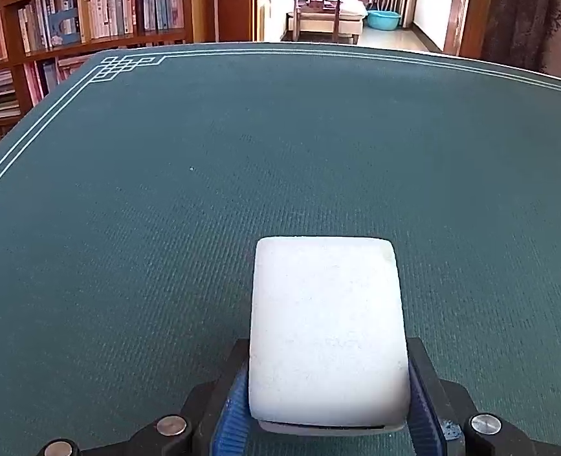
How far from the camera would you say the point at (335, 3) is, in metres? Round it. 2.72 metres.
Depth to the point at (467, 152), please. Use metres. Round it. 0.26 metres.
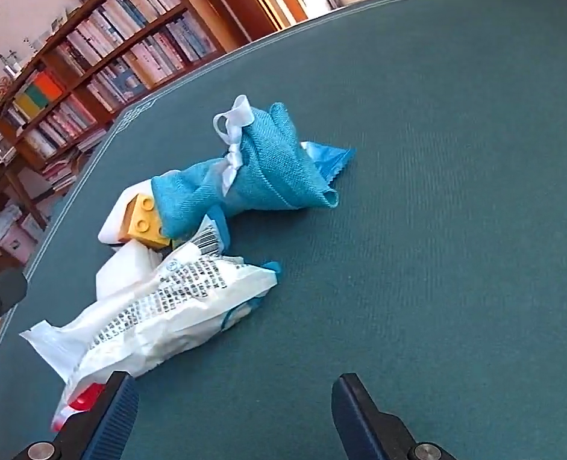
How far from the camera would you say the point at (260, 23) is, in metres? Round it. 1.39 metres.
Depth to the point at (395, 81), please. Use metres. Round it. 0.28 metres.
